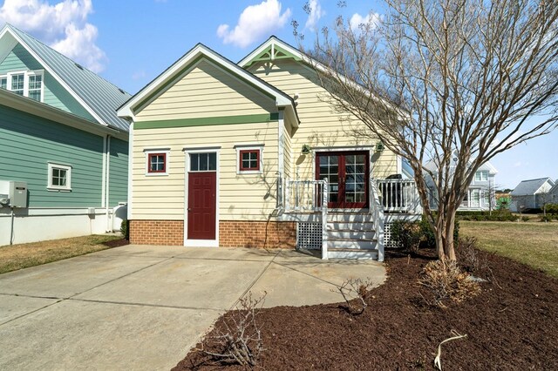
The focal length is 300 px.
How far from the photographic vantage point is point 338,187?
396 inches

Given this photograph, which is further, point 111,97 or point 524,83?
point 111,97

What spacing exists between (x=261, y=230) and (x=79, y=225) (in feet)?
24.4

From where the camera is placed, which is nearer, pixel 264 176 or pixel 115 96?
pixel 264 176

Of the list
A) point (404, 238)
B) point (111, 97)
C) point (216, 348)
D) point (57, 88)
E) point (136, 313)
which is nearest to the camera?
point (216, 348)

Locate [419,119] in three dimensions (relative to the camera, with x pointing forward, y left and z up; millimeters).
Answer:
(5789, -2692, 1258)

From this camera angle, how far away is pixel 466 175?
535 cm

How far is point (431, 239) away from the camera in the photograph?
7633mm

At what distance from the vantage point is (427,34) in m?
5.31

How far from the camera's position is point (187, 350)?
3000 millimetres

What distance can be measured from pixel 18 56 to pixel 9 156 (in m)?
6.42

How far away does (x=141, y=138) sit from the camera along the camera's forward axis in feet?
31.6

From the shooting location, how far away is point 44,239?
395 inches

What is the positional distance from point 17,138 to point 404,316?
11.5m

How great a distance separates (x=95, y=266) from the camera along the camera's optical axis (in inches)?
260

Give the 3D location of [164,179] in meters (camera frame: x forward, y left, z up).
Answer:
(9.36, 3.54, 0.18)

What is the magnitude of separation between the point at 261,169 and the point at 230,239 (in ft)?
7.30

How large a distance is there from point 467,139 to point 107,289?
21.2 ft

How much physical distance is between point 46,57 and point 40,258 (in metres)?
9.22

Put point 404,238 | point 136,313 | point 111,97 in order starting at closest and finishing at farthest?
point 136,313 < point 404,238 < point 111,97

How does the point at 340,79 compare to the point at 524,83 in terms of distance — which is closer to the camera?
the point at 524,83

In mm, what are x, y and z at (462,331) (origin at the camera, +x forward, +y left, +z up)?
(3145, -1906, -1516)

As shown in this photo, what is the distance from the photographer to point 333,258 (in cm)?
728
